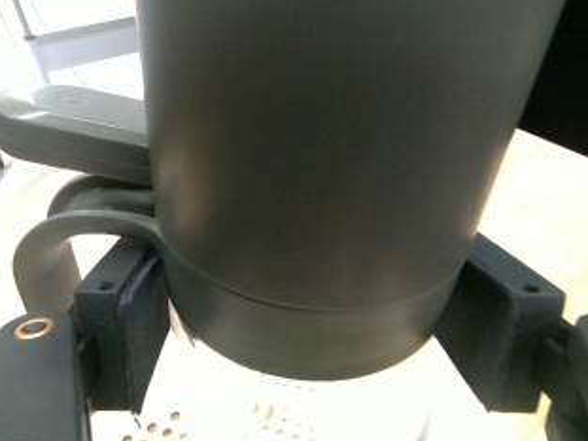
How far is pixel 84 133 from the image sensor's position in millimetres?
84

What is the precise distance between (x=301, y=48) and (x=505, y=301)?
0.061 m

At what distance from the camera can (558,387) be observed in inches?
2.91

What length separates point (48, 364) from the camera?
0.190 feet

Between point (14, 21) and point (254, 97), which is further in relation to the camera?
point (14, 21)

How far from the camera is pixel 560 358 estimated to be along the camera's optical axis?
0.074 metres

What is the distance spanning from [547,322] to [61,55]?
5.989 feet

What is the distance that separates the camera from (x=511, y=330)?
7.8cm

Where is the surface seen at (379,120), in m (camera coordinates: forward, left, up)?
(0.050, -0.010, 0.012)

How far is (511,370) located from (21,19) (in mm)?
1771

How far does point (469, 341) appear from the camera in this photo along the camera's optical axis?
90mm

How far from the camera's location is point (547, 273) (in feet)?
0.912

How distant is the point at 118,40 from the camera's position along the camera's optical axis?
1598mm

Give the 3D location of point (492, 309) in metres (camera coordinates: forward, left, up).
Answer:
(0.083, -0.038, -0.017)

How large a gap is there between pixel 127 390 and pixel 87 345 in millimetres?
12

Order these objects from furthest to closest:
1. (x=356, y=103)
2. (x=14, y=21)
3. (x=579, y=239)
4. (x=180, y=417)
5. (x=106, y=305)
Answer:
1. (x=14, y=21)
2. (x=579, y=239)
3. (x=180, y=417)
4. (x=106, y=305)
5. (x=356, y=103)

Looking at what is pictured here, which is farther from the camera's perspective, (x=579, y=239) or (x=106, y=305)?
(x=579, y=239)

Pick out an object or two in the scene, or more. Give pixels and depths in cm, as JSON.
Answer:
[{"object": "grey mug", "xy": [316, 163], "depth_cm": 5.3}]
